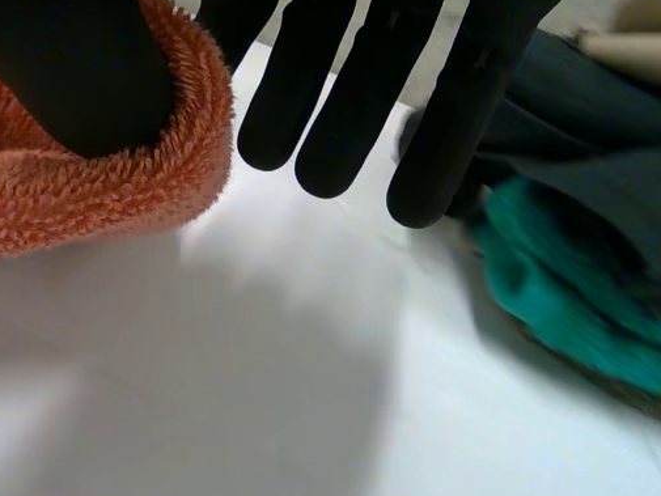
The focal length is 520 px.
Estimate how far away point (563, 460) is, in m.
0.179
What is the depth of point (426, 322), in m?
0.223
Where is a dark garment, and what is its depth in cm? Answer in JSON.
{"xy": [576, 127], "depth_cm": 19.2}
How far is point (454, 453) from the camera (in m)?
0.165
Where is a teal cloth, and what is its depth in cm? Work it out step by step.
Location: (550, 274)
Opposite edges: (543, 342), (617, 261)
Apparent size = sqrt((617 - 543)^2 + (342 - 261)^2) = 110 px
Physical size ≈ 4.2 cm
Depth = focal length * physical size / apparent size = 520 * 4.2 / 110 = 19.9 cm
